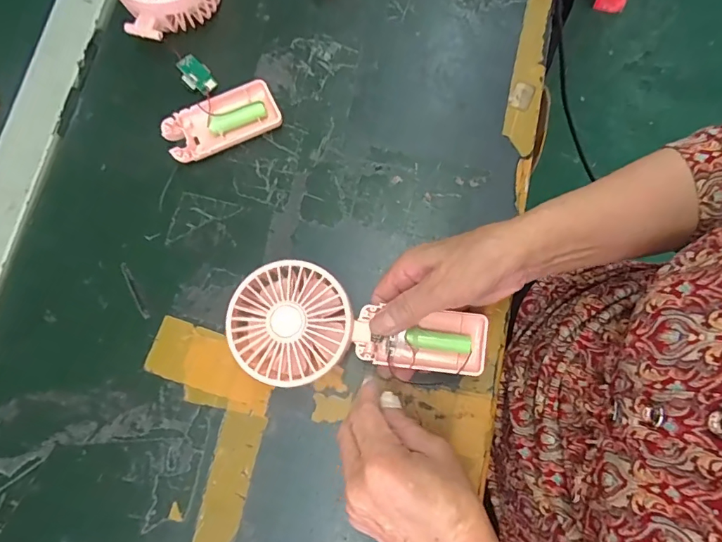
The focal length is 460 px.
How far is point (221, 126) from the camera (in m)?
0.384
